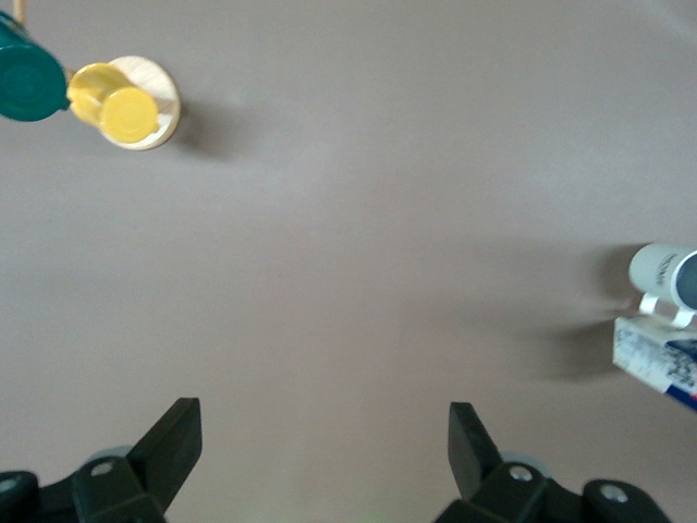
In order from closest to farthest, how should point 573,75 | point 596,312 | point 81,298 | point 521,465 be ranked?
point 521,465 → point 573,75 → point 596,312 → point 81,298

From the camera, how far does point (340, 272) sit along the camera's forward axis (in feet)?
2.086

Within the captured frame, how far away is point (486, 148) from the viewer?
595 millimetres

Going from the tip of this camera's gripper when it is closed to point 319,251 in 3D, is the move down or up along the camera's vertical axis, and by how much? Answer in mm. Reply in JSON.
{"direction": "up", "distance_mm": 85}

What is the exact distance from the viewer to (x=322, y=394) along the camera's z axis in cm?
66.8

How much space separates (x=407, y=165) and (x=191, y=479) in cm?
62.4

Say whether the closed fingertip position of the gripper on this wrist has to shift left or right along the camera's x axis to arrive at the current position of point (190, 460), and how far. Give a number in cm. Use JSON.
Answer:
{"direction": "left", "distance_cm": 4.4}

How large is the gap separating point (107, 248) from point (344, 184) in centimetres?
38.3

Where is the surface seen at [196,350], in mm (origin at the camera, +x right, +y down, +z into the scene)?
(-247, 134, 669)

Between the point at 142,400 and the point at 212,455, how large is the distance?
14.8 centimetres

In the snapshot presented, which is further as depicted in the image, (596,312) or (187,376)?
(187,376)

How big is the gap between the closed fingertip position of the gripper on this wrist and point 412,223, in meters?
0.481

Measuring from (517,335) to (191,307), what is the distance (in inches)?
19.83

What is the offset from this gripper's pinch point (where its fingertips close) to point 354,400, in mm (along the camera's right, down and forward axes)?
(14, 150, 502)

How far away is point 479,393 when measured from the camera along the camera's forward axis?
65.2cm

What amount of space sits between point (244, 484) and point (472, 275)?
0.507 m

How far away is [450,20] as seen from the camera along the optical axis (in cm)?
57.3

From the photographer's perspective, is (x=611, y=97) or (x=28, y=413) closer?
(x=611, y=97)

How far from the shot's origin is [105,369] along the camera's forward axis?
2.243 ft

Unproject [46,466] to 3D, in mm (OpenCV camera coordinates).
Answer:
(-524, 344, 718)

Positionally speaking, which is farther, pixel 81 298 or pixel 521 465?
pixel 81 298

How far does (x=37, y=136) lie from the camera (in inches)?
24.86

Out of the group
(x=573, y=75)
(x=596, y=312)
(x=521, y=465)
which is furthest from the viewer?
(x=596, y=312)

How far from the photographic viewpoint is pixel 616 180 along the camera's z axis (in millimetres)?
592

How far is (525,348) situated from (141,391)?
61.5 cm

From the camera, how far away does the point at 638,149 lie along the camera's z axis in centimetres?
58.4

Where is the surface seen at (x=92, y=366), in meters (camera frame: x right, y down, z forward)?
(-0.425, 0.164, 0.684)
